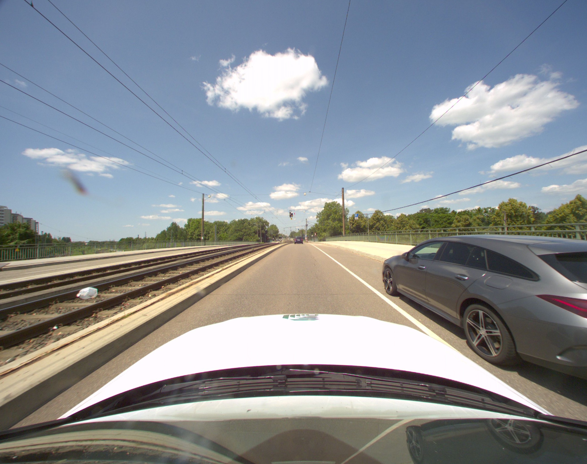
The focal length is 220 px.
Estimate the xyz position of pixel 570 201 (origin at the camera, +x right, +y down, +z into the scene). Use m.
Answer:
(60.82, -6.38, 48.97)

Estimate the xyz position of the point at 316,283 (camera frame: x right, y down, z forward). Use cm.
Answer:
(57, 156, 659)

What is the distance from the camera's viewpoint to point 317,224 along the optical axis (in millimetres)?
78859

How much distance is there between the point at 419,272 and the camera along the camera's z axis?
12.9ft

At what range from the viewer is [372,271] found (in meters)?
8.28

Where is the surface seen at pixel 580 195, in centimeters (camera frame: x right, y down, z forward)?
(6170, -762, 4785)

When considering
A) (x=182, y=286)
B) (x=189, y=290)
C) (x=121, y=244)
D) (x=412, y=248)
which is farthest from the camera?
(x=121, y=244)

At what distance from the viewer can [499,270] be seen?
2546 mm

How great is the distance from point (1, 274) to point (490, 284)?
18.8 m

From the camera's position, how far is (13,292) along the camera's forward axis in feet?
19.4

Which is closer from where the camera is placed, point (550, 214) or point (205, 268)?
point (205, 268)

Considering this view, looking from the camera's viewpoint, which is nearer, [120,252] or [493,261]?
[493,261]

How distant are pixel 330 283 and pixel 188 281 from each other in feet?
13.9

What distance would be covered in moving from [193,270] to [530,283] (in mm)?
8161

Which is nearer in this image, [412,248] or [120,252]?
[412,248]

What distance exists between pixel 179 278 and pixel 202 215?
44.9 metres

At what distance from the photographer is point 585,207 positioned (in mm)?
47619

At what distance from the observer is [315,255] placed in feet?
49.2

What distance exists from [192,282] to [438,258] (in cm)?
586

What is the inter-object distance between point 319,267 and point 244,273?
3.21 metres

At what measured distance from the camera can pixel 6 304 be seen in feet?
14.3

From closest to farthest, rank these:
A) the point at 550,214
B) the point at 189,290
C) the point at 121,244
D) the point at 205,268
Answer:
1. the point at 189,290
2. the point at 205,268
3. the point at 121,244
4. the point at 550,214

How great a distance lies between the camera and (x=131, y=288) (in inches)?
234
